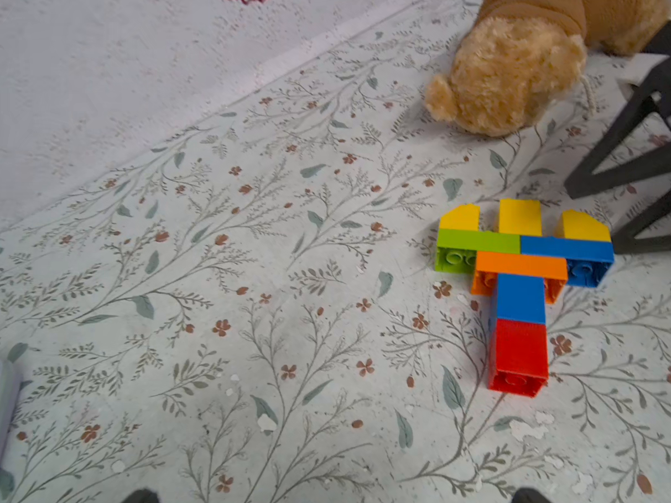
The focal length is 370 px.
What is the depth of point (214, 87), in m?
0.549
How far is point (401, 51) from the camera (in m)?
0.537
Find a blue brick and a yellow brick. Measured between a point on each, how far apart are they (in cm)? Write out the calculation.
Blue brick: at (519, 291), depth ≈ 26.7 cm
Yellow brick: at (519, 212), depth ≈ 30.7 cm
Difference across the image ≈ 6.5 cm
Depth difference = 30.7 - 26.7 = 4.0 cm
Distance = sqrt(difference across the image^2 + depth difference^2) = sqrt(6.5^2 + 4.0^2) = 7.6 cm
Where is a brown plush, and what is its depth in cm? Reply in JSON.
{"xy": [552, 14], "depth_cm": 33.0}
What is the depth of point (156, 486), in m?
0.265
